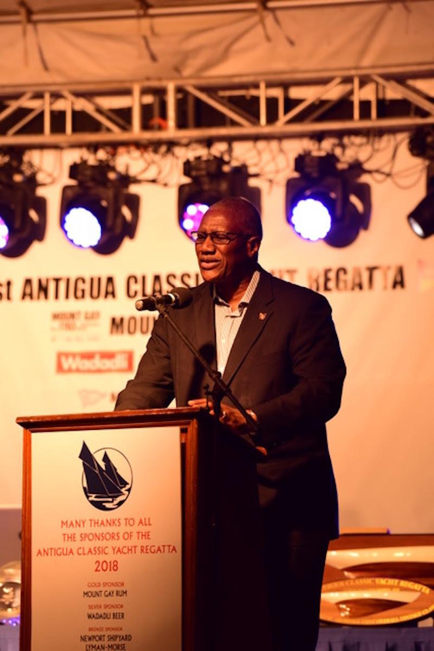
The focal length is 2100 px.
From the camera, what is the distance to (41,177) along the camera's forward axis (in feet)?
53.1

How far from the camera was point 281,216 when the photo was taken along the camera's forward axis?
15523 millimetres

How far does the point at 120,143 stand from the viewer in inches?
619

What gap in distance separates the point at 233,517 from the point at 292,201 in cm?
845

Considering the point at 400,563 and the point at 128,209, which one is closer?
the point at 400,563

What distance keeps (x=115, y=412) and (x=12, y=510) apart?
22.2ft

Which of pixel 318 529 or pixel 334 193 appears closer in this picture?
pixel 318 529

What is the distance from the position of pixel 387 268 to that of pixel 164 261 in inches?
67.3

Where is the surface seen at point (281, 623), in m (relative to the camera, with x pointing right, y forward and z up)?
(0.23, 7.40, -1.05)

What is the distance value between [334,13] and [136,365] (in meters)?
2.93

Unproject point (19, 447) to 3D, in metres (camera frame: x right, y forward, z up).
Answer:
(-1.45, 15.41, -0.90)

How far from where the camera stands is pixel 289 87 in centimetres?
1559

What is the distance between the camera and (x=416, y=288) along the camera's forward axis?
49.5 ft

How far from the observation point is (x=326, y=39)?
15.0 metres

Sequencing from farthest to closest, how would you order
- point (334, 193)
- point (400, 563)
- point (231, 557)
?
point (334, 193) → point (400, 563) → point (231, 557)

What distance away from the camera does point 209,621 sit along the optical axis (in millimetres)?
6426

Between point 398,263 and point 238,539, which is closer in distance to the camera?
point 238,539

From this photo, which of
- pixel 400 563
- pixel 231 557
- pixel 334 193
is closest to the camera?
pixel 231 557

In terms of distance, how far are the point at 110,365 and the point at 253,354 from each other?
7.74 metres

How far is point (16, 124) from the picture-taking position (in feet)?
53.1

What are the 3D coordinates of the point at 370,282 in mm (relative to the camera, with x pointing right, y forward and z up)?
(1110, 15164, 313)

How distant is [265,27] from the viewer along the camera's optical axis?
15.2m

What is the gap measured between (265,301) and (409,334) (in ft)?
23.1
